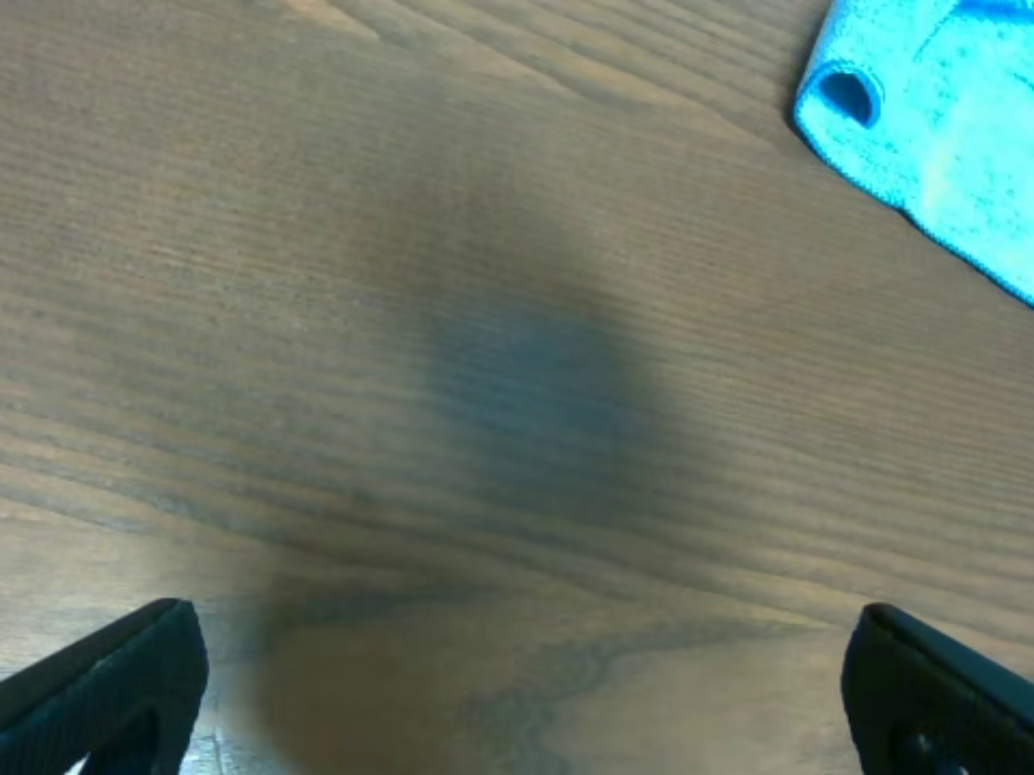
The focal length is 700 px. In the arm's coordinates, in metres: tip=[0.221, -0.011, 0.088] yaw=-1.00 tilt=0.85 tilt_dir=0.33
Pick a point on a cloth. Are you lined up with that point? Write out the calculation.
Cloth: at (1004, 111)
Where the gripper would land if lowered vertically: (414, 646)
Error right in the image ~ 0.255 m
Error up in the image ~ 0.232 m
Image right, in the arm's axes = (cos(yaw), sin(yaw)) = (cos(-1.00), sin(-1.00)) = (0.540, -0.841)
Image up, in the arm's axes = (-sin(yaw), cos(yaw)) = (0.841, 0.540)
Move = error right * image right + error up * image up = 0.255 * (0.540, -0.841) + 0.232 * (0.841, 0.540) = (0.333, -0.089) m
Target = tip + move = (0.221, -0.011) + (0.333, -0.089) = (0.554, -0.100) m
Length of the move = sqrt(0.333**2 + (-0.089)**2) = 0.345 m
Lined up (within 0.02 m)? 0.345 >= 0.02, so no
